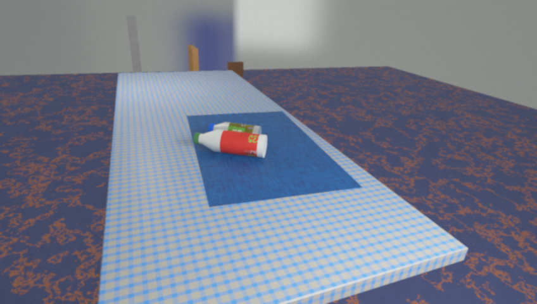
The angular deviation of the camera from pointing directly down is 65°.
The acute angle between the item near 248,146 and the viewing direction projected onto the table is 81°.
